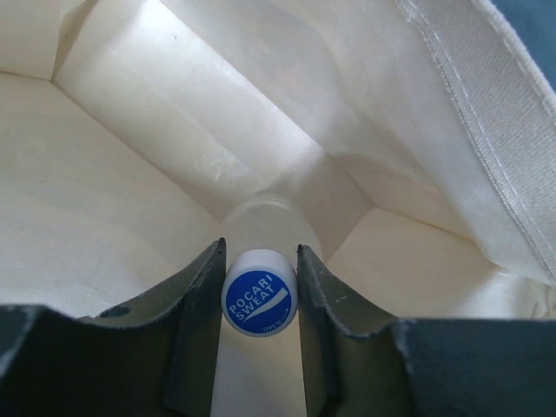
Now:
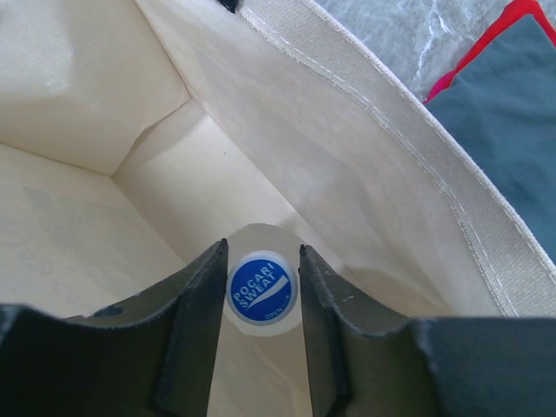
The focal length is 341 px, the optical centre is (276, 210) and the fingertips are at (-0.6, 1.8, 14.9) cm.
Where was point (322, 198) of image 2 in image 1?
[288, 74]
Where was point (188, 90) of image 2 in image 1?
out of view
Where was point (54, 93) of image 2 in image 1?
out of view
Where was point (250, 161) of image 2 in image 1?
[205, 42]
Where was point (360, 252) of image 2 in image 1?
[337, 133]
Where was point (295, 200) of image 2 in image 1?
[262, 82]
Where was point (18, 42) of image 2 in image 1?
out of view
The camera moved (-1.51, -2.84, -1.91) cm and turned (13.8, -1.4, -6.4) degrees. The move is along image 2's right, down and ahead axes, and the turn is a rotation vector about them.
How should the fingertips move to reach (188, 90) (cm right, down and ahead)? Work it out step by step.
In image 1: out of view, so can't triangulate
Estimated depth ≈ 33.5 cm
Right of the camera = (x - centre x) × depth / focal length = (188 - 276) × 33.5 / 341 = -8.6 cm
Down from the camera = (y - centre y) × depth / focal length = (90 - 210) × 33.5 / 341 = -11.8 cm
Offset = (right, down, depth) - fingertips = (-8.6, -11.8, 33.5) - (-0.6, 1.8, 14.9) = (-8.0, -13.6, 18.6) cm
Would the fingertips close on that exact spot? no
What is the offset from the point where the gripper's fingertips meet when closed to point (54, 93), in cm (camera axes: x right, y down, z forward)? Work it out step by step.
In image 1: out of view, so can't triangulate
Estimated depth ≈ 20.4 cm
Right of the camera ≈ -13.5 cm
Down from the camera ≈ -7.1 cm
Offset = (right, down, depth) - fingertips = (-13.5, -7.1, 20.4) - (-0.6, 1.8, 14.9) = (-12.9, -8.9, 5.5) cm
Would the fingertips close on that exact spot? no
